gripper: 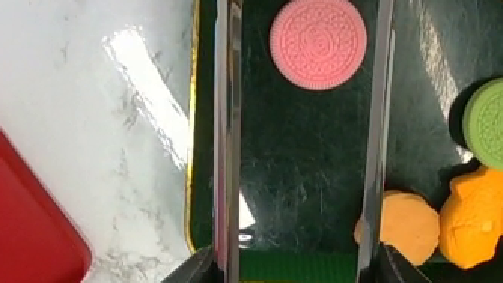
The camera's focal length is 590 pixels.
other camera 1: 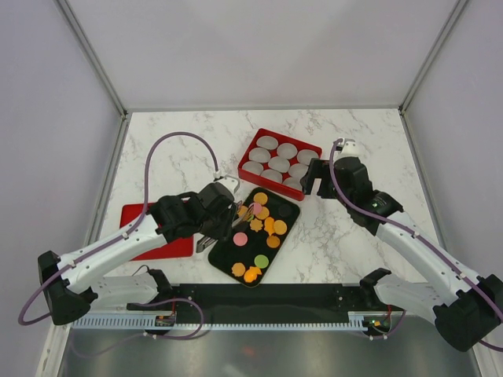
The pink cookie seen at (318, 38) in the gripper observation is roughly 4.4 centimetres across.
